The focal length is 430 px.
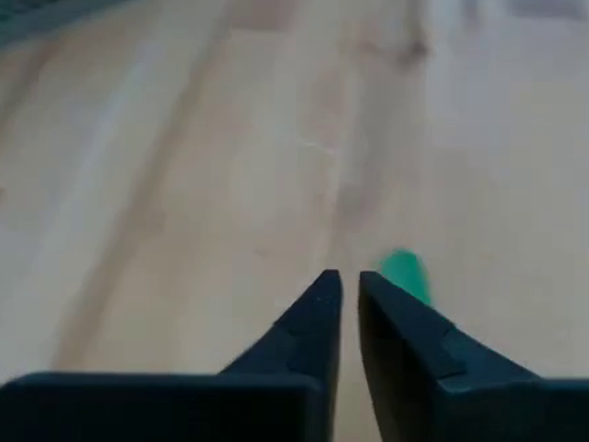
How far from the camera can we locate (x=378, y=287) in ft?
0.305

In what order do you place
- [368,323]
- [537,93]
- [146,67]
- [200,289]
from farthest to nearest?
[146,67] → [537,93] → [200,289] → [368,323]

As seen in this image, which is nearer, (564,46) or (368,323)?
(368,323)

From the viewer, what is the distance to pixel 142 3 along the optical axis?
31.6cm

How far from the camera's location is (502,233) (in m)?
0.199

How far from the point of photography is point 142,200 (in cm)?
22.9

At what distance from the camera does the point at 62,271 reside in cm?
21.3

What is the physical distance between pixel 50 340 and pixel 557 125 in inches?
10.72

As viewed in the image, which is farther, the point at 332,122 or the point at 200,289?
the point at 332,122

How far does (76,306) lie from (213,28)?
0.651ft

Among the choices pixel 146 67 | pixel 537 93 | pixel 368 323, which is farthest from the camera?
pixel 146 67

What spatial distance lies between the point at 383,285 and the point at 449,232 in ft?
0.395

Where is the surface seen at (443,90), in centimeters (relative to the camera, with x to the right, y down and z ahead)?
(8.5, -7.4, 24.5)

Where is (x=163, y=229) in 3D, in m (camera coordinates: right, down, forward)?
(-0.066, 0.004, 0.219)

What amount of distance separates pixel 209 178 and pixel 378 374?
0.576 ft

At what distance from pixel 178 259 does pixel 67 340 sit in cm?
6.0

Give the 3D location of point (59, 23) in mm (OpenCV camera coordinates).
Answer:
(-166, -139, 304)

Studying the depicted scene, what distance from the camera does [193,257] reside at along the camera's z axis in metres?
0.209

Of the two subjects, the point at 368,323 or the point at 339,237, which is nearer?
the point at 368,323

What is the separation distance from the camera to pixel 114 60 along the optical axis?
0.287 meters

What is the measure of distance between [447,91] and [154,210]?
17.5 centimetres

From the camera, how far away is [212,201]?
224 mm

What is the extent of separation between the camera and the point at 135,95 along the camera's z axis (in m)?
0.269
